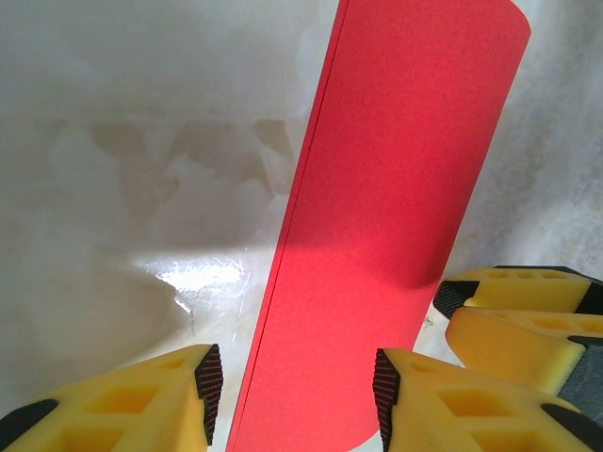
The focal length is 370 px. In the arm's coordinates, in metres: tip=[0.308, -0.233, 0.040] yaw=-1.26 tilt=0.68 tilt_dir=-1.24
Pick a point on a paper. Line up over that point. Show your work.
Paper: pixel (396, 188)
Spot straight below the gripper: (245, 314)
Gap right in the picture: about 0.062 m
Gap up in the picture: about 0.027 m
Picture right, in the arm's axes = (cos(yaw), sin(yaw)) = (cos(-1.26), sin(-1.26)) = (0.306, -0.952)
Picture up, in the arm's axes = (-sin(yaw), cos(yaw)) = (0.952, 0.306)
Move = gap right * picture right + gap up * picture up = 0.062 * (0.306, -0.952) + 0.027 * (0.952, 0.306) = (0.045, -0.051) m
Goal = tip + move = (0.308, -0.233) + (0.045, -0.051) = (0.353, -0.284) m
Length of the move = sqrt(0.045^2 + (-0.051)^2) = 0.068 m
Lined up to begin with (within 0.02 m)? 0.068 >= 0.02, so no
